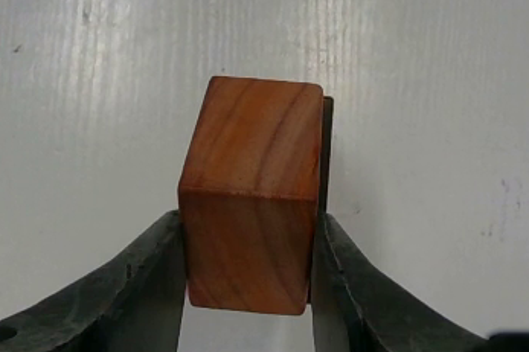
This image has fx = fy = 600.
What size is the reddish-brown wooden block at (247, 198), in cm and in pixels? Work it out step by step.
Real size ≈ 5.7 cm
Endpoints: (238, 309), (257, 80)
Size in the image = √((257 − 238)² + (309 − 80)²) = 230 px
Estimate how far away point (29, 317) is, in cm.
8.3
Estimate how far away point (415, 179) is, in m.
0.26
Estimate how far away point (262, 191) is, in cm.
12.4
